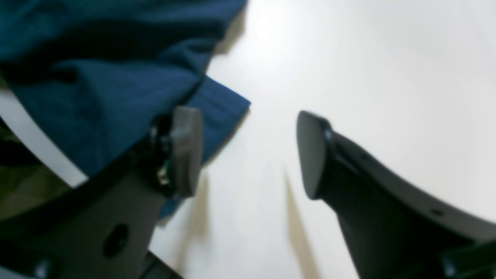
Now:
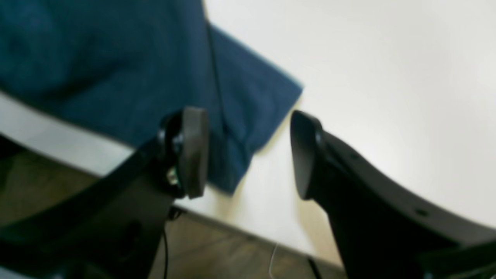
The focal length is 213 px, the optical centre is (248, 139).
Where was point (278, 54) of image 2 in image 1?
hidden
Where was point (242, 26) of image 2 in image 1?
hidden
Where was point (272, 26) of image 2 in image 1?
hidden
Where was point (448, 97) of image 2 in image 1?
out of view
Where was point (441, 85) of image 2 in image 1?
out of view
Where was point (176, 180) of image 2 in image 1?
on the gripper
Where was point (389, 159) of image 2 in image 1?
out of view
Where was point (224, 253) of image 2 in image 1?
out of view
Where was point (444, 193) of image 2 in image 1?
out of view
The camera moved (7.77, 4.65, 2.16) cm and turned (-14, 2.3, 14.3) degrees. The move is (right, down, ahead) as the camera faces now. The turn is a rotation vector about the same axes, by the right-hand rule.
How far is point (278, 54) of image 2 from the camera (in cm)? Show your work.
Same point in image 1: hidden, so can't triangulate
Depth ≈ 15.3 cm
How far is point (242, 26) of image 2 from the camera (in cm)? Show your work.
Same point in image 1: hidden, so can't triangulate
Depth ≈ 14.7 cm
